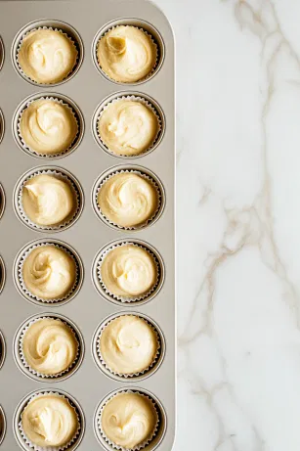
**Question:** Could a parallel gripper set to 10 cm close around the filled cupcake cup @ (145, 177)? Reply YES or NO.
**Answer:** YES

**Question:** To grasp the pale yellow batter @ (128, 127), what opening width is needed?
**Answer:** 5.8 cm

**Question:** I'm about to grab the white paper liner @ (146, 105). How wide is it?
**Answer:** 6.5 cm

